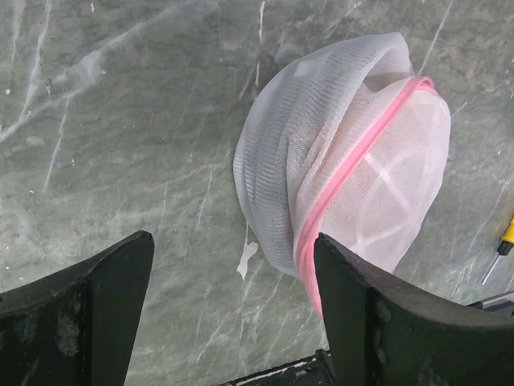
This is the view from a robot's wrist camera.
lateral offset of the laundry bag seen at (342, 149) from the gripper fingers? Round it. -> 5 cm right
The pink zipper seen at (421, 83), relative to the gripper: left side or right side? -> right
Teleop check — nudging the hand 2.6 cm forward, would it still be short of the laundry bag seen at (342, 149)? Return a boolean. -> true
